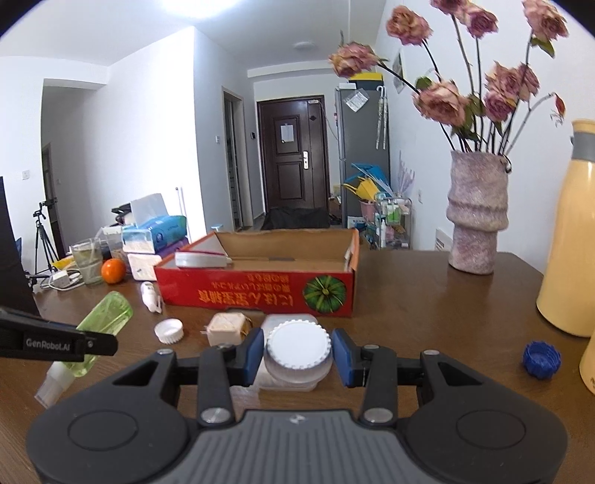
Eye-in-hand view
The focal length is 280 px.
The distance between the camera and the surface at (200, 42) comes out to 7 feet.
The range offset of the surface at (234, 193) beyond the surface at (347, 402) is 12 feet.
Of the surface at (407, 246) and the surface at (174, 370), the camera is closer to the surface at (174, 370).
Seen from the camera, the surface at (285, 389) lies at a depth of 1 foot.
The z-distance from the camera to the surface at (389, 232) is 7 feet.
As the crow flies, the surface at (200, 42) to the surface at (347, 402) is 12 feet.
Measured in 3D, the distance from the surface at (285, 389) to the surface at (407, 246) is 7 feet.
